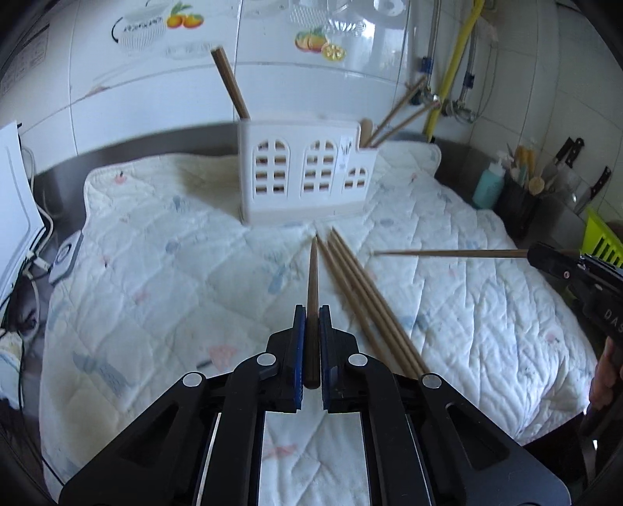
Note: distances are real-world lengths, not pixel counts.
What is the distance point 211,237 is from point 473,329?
0.336 metres

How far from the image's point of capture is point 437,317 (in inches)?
9.00

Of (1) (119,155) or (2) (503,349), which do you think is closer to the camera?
(2) (503,349)

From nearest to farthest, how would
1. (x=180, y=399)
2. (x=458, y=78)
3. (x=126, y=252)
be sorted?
(x=180, y=399) → (x=126, y=252) → (x=458, y=78)

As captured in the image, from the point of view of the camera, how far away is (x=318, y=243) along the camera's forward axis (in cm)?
30.1

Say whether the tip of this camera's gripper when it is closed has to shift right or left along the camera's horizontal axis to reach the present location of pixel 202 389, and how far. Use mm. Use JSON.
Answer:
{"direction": "left", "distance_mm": 33}

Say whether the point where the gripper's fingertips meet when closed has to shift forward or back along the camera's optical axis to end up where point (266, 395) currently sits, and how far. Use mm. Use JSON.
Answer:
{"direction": "back", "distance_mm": 67}

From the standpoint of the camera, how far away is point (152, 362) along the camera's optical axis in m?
0.155

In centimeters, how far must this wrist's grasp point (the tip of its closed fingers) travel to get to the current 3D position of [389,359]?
10.8

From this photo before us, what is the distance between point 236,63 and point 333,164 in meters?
0.253

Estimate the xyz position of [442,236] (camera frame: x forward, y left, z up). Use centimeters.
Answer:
(34.9, -20.8, 2.4)

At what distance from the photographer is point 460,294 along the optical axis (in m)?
0.257

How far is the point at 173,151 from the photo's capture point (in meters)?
0.332

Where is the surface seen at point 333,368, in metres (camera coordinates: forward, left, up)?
(0.073, -0.007, -0.039)

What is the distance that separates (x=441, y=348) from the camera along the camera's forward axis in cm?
20.0

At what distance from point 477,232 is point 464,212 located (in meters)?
0.076

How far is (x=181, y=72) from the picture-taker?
0.873ft

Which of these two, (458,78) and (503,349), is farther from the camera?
(458,78)

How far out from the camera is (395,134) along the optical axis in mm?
461

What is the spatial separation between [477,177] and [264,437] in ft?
2.467

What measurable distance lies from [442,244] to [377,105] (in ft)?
1.047

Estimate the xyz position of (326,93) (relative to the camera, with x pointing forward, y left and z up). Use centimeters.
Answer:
(38.2, -2.5, 29.9)

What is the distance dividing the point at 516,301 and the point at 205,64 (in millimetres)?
606

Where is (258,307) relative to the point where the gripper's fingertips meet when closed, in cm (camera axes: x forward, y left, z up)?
(8.9, 5.2, -1.8)

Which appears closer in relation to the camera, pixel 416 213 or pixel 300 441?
pixel 300 441

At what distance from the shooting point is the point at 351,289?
0.249 m

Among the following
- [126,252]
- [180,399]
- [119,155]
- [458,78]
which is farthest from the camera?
[458,78]
